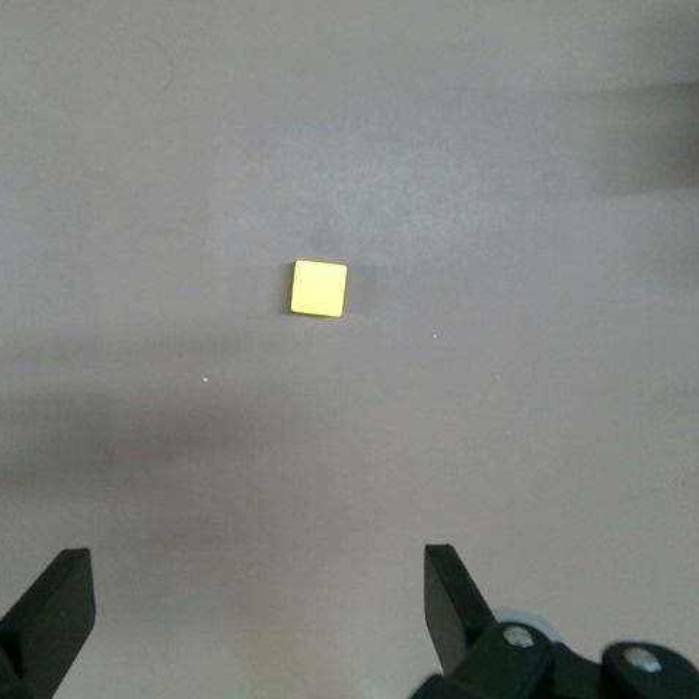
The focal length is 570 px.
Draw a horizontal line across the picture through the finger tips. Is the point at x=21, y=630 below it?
yes
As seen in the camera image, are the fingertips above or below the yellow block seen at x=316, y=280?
below
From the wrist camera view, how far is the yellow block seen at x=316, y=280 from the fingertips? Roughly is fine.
0.40 meters
